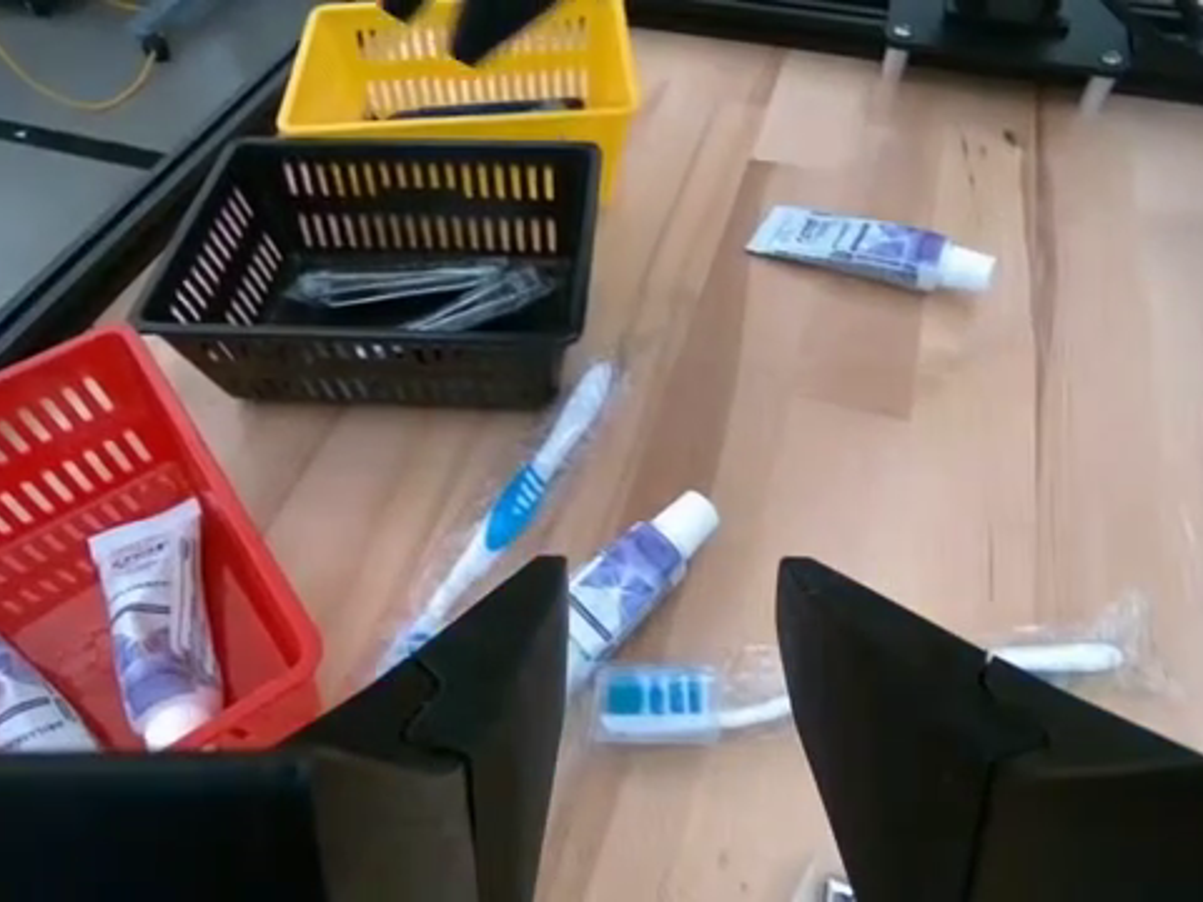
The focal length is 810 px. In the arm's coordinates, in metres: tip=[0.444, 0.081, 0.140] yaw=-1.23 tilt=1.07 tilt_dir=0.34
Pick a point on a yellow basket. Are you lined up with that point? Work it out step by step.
Yellow basket: pixel (377, 66)
Where the gripper would land, going straight down: (650, 877)
Error right in the picture: about -0.127 m
Error up in the picture: about 0.366 m
Picture right, in the arm's axes = (cos(yaw), sin(yaw)) = (cos(-1.23), sin(-1.23)) = (0.334, -0.942)
Picture up, in the arm's axes = (-sin(yaw), cos(yaw)) = (0.942, 0.334)
Move = error right * picture right + error up * picture up = -0.127 * (0.334, -0.942) + 0.366 * (0.942, 0.334) = (0.302, 0.242) m
New position = tip + move = (0.444, 0.081) + (0.302, 0.242) = (0.746, 0.323) m
Distance to move = sqrt(0.302^2 + 0.242^2) = 0.387 m
Lined up (within 0.02 m)? 0.387 >= 0.02, so no
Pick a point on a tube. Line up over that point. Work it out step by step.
Tube: pixel (141, 552)
Where the gripper would land, going straight down: (650, 877)
Error right in the picture: about -0.159 m
Error up in the picture: about 0.089 m
Picture right, in the arm's axes = (cos(yaw), sin(yaw)) = (cos(-1.23), sin(-1.23)) = (0.334, -0.942)
Picture up, in the arm's axes = (-sin(yaw), cos(yaw)) = (0.942, 0.334)
Move = error right * picture right + error up * picture up = -0.159 * (0.334, -0.942) + 0.089 * (0.942, 0.334) = (0.031, 0.180) m
New position = tip + move = (0.444, 0.081) + (0.031, 0.180) = (0.475, 0.261) m
Distance to move = sqrt(0.031^2 + 0.180^2) = 0.183 m
Lined up already (within 0.02 m)? 0.183 >= 0.02, so no
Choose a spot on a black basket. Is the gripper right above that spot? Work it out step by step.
Black basket: pixel (309, 201)
Where the gripper would land, going straight down: (650, 877)
Error right in the picture: about -0.137 m
Error up in the picture: about 0.256 m
Picture right, in the arm's axes = (cos(yaw), sin(yaw)) = (cos(-1.23), sin(-1.23)) = (0.334, -0.942)
Picture up, in the arm's axes = (-sin(yaw), cos(yaw)) = (0.942, 0.334)
Move = error right * picture right + error up * picture up = -0.137 * (0.334, -0.942) + 0.256 * (0.942, 0.334) = (0.195, 0.215) m
New position = tip + move = (0.444, 0.081) + (0.195, 0.215) = (0.639, 0.296) m
Distance to move = sqrt(0.195^2 + 0.215^2) = 0.290 m
Lined up (within 0.02 m)? 0.290 >= 0.02, so no
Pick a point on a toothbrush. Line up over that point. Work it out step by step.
Toothbrush: pixel (510, 517)
Where the gripper would land, going straight down: (650, 877)
Error right in the picture: about -0.043 m
Error up in the picture: about 0.107 m
Picture right, in the arm's axes = (cos(yaw), sin(yaw)) = (cos(-1.23), sin(-1.23)) = (0.334, -0.942)
Picture up, in the arm's axes = (-sin(yaw), cos(yaw)) = (0.942, 0.334)
Move = error right * picture right + error up * picture up = -0.043 * (0.334, -0.942) + 0.107 * (0.942, 0.334) = (0.086, 0.076) m
New position = tip + move = (0.444, 0.081) + (0.086, 0.076) = (0.530, 0.157) m
Distance to move = sqrt(0.086^2 + 0.076^2) = 0.115 m
Lined up already (within 0.02 m)? 0.115 >= 0.02, so no
